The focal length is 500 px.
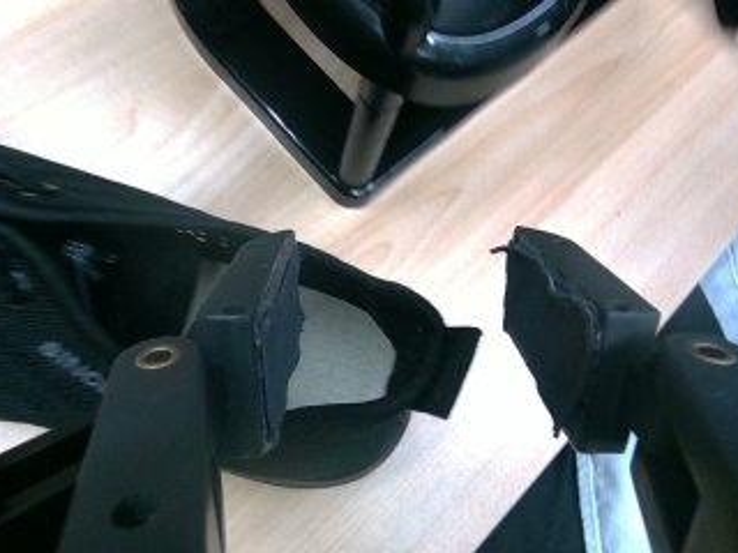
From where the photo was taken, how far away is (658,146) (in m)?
0.294

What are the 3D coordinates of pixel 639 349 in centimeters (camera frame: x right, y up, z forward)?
(4.3, -1.2, 7.9)

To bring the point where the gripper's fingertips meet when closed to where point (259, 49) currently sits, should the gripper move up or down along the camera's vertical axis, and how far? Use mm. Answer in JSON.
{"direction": "up", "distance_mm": 118}

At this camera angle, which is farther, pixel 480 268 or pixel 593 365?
pixel 480 268

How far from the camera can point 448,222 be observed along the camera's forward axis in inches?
10.11

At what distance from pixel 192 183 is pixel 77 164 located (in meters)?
0.052

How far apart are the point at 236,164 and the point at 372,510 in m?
0.172

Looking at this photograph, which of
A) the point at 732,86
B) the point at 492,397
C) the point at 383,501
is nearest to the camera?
the point at 383,501

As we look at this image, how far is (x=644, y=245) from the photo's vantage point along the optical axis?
0.274m

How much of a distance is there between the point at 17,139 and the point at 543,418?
0.278m

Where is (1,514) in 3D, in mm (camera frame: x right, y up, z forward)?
(-45, -30, 61)

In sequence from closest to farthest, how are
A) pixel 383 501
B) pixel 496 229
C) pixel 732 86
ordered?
pixel 383 501, pixel 496 229, pixel 732 86

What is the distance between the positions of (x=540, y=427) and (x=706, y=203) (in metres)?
0.170

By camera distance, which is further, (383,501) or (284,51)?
(284,51)

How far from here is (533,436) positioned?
236 mm

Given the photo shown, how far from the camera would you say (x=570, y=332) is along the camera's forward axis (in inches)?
3.37

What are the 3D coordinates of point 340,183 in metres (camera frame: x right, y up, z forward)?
(-0.014, 0.045, 0.240)

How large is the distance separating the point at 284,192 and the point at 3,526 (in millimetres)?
198

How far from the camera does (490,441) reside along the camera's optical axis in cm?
23.2

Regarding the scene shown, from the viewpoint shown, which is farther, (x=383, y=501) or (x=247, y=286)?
(x=383, y=501)

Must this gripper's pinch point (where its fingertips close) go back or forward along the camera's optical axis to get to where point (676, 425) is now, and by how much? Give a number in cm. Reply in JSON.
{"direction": "back", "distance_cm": 4.5}

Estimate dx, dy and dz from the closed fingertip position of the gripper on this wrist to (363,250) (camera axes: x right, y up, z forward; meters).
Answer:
(-0.013, 0.015, 0.133)

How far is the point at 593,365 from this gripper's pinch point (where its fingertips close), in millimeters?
43

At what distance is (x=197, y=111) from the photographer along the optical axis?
248 mm

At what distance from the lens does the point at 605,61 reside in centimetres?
30.3

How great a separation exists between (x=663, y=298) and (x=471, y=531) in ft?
0.520

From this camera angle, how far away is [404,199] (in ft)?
0.839
